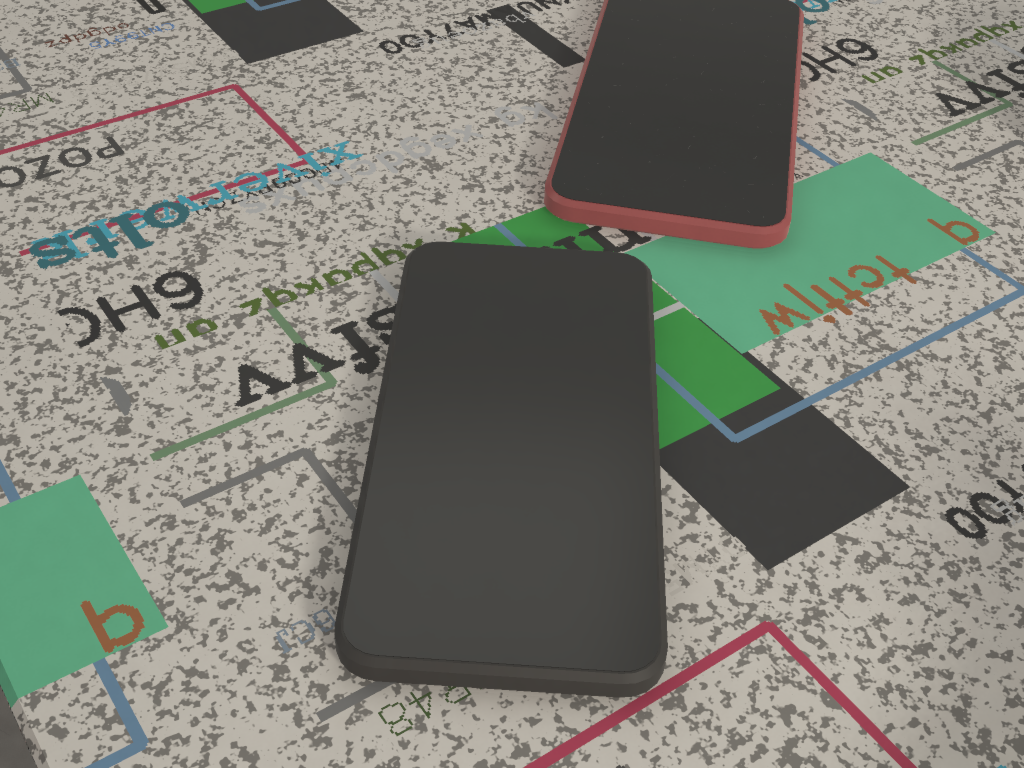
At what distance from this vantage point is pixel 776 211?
1.261 feet

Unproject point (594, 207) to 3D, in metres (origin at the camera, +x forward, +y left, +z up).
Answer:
(0.384, -0.025, 0.054)

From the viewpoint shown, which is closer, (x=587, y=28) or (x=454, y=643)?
(x=454, y=643)

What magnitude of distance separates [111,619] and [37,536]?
0.032m

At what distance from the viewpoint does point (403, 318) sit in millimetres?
341

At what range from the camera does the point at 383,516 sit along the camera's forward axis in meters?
0.290

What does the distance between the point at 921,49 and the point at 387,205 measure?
22.7 centimetres

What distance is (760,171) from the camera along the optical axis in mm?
400

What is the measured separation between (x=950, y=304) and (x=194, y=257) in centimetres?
22.3

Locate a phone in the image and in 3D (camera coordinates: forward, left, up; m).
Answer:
(512, 480), at (0.299, 0.000, -0.023)

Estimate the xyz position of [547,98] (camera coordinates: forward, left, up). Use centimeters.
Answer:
(44.5, -1.3, 10.1)

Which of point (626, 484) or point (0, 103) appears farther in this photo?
point (0, 103)

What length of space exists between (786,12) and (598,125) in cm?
11.5

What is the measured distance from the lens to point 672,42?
18.15 inches

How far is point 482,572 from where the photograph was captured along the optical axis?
0.914ft

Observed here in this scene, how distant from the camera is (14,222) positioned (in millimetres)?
381

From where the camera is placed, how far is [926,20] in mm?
499

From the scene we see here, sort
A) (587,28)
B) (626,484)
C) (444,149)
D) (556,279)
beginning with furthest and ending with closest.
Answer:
(587,28)
(444,149)
(556,279)
(626,484)
